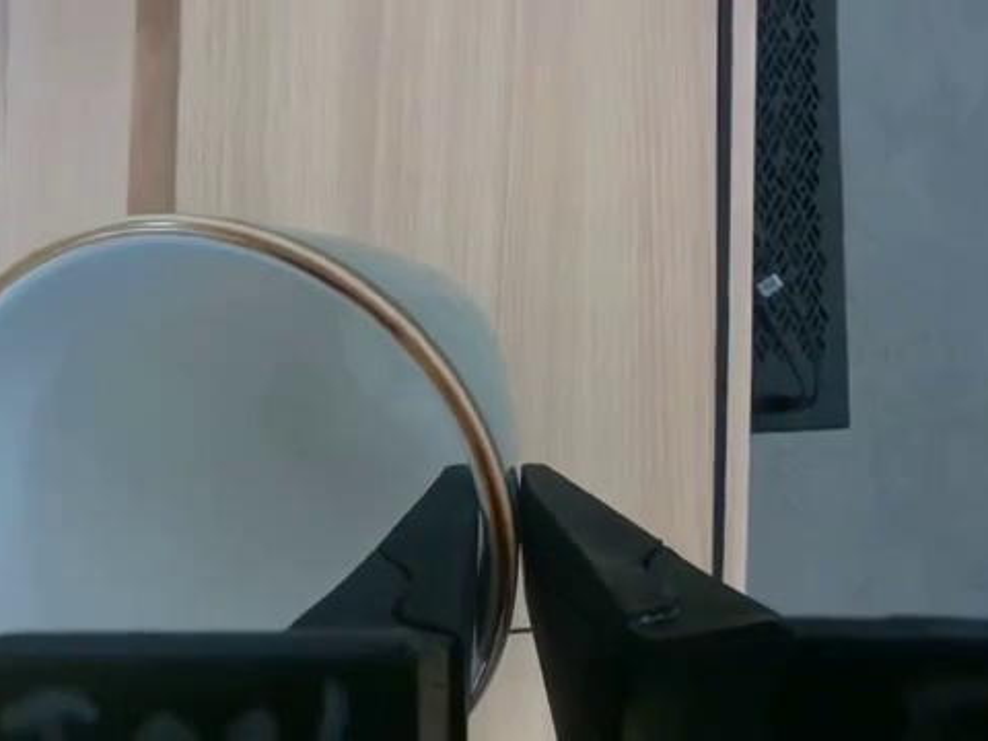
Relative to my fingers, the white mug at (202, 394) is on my left.
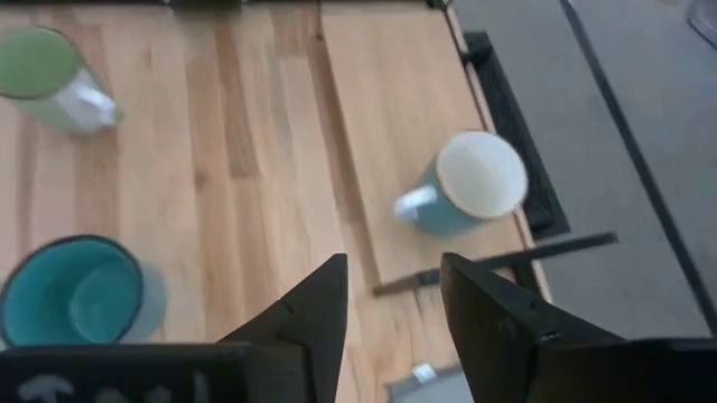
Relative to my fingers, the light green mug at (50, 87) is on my left.
